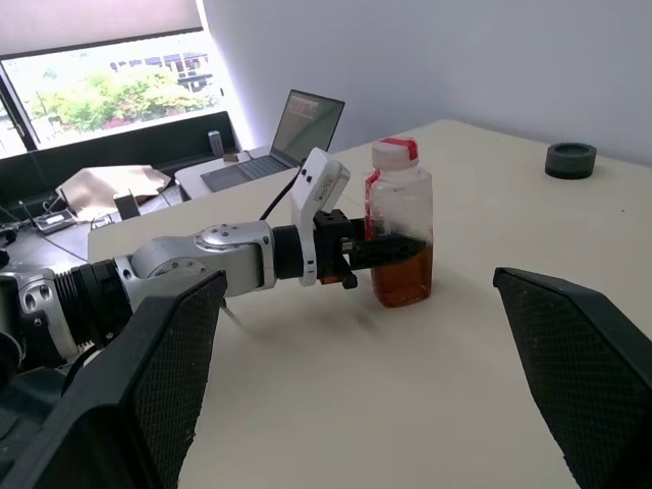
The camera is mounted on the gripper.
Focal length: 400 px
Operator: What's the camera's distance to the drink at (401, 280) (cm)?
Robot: Approximately 37.5 cm.
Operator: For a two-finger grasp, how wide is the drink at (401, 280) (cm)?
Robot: Approximately 5.8 cm.
